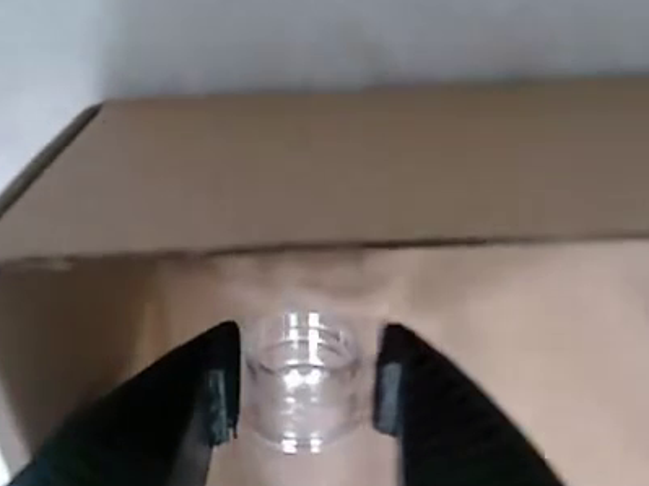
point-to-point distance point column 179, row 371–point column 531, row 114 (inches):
2.9
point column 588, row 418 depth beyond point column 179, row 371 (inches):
2.0
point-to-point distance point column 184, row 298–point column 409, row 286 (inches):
2.0
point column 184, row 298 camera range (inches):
6.4
